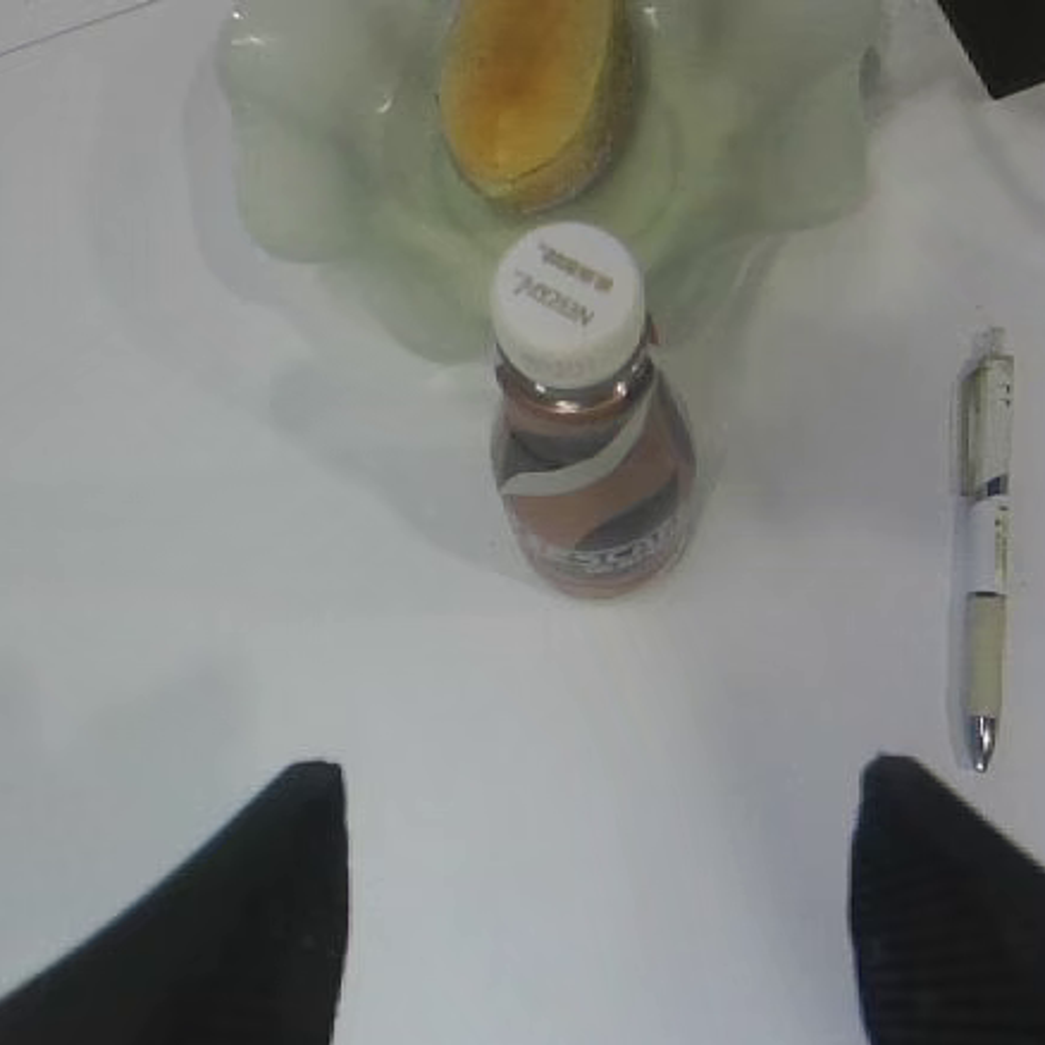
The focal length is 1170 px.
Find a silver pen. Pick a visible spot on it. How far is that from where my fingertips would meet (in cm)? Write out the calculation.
Where the fingertips would meet: at (598, 843), depth ≈ 12.0 cm
Silver pen: at (991, 382), depth ≈ 39.5 cm
Ahead = object depth - fingertip depth = 39.5 - 12.0 = 27.5 cm
Right of the fingertips ≈ 13.7 cm
Down from the fingertips ≈ -8.2 cm
Straight-line distance = √(ahead² + right² + down²) = √(27.5² + 13.7² + (-8.2)²) = 31.8 cm
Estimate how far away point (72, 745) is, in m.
0.38
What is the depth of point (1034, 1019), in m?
0.08
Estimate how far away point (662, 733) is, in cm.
37.2
